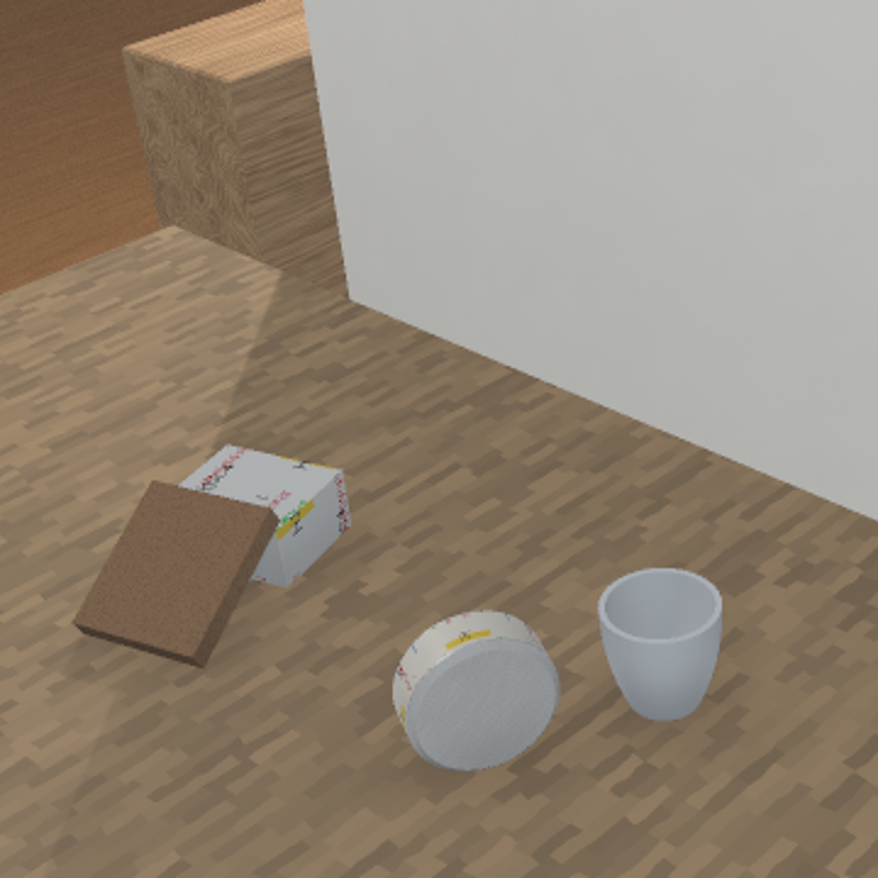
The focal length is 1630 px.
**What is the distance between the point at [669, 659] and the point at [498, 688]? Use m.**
0.092

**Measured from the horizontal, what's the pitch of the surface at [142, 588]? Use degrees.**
27

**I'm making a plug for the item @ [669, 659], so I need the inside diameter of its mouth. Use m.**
0.060

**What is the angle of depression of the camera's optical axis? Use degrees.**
31

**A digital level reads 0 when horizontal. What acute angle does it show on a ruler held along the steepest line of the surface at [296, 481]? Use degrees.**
0

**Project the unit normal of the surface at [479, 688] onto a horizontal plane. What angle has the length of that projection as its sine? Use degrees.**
90

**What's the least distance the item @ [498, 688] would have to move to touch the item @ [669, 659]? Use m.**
0.032

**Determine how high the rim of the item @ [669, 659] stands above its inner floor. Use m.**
0.060

